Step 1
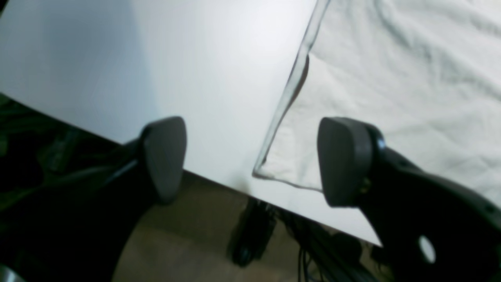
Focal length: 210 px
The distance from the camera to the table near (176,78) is 175 mm.
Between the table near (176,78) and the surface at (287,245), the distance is 1074 mm.
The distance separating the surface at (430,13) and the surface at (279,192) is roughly 238 mm.
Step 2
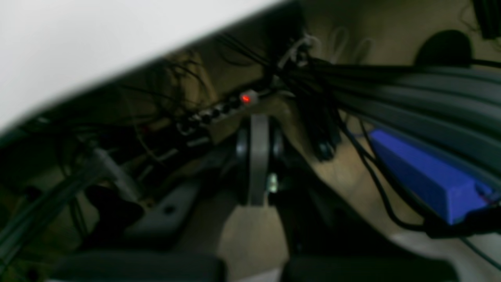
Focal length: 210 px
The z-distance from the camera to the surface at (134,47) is 81 mm.
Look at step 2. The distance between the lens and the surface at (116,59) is 83 mm.
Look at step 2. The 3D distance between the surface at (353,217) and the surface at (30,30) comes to 132 mm.
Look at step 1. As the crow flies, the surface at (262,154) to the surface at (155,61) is 118 mm.
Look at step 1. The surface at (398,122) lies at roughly 219 mm from the camera.
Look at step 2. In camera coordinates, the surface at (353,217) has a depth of 63 mm.
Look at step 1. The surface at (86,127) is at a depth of 166 mm.
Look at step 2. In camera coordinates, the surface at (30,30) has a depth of 78 mm.
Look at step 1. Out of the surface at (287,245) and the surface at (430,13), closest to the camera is the surface at (430,13).
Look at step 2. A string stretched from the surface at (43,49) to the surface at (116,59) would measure 27 mm.
